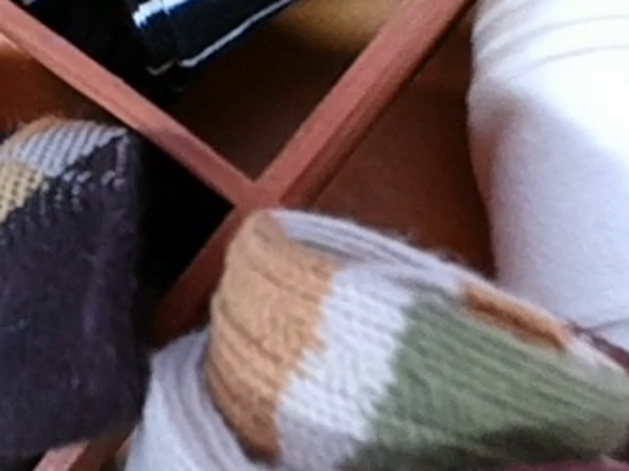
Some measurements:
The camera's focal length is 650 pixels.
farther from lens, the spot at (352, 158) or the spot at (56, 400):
spot at (352, 158)
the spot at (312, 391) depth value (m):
0.059
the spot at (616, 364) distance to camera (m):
0.066
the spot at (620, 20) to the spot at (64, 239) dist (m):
0.095
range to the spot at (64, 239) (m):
0.078
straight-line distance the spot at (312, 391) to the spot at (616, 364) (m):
0.034
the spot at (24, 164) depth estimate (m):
0.089
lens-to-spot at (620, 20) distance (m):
0.100
